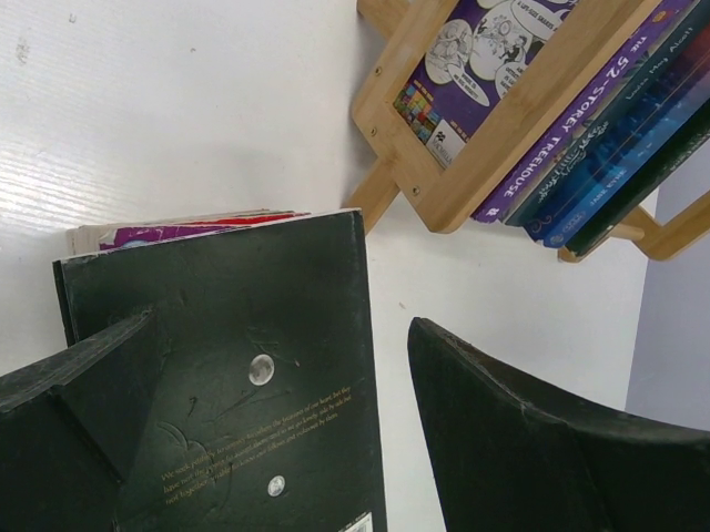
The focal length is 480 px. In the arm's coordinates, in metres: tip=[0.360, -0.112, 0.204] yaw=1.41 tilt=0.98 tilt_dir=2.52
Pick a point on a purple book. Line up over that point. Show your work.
Purple book: pixel (604, 88)
Where the gripper would land: (212, 305)
Gap right in the image ≈ 0.206 m
Gap up in the image ≈ 0.111 m
Image right, in the arm's axes = (cos(yaw), sin(yaw)) = (cos(1.41), sin(1.41)) = (0.160, 0.987)
Image up, in the arm's axes = (-sin(yaw), cos(yaw)) = (-0.987, 0.160)
Move = gap right × image right + gap up × image up = 0.206 × (0.160, 0.987) + 0.111 × (-0.987, 0.160) = (-0.077, 0.221) m
Goal = tip + move = (0.360, -0.112) + (-0.077, 0.221) = (0.283, 0.109) m
Length of the move = √((-0.077)² + 0.221²) = 0.234 m
Lined up to begin with (within 0.02 m)? 0.234 ≥ 0.02, so no
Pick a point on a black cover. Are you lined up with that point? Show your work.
Black cover: pixel (254, 290)
Where the gripper would land: (212, 305)
Gap right in the image ≈ 0.020 m
Gap up in the image ≈ 0.005 m
Image right, in the arm's axes = (cos(yaw), sin(yaw)) = (cos(1.41), sin(1.41)) = (0.160, 0.987)
Image up, in the arm's axes = (-sin(yaw), cos(yaw)) = (-0.987, 0.160)
Move = gap right × image right + gap up × image up = 0.020 × (0.160, 0.987) + 0.005 × (-0.987, 0.160) = (-0.002, 0.021) m
Goal = tip + move = (0.360, -0.112) + (-0.002, 0.021) = (0.358, -0.091) m
Length of the move = √((-0.002)² + 0.021²) = 0.021 m
Lined up (within 0.02 m)? 0.021 ≥ 0.02, so no
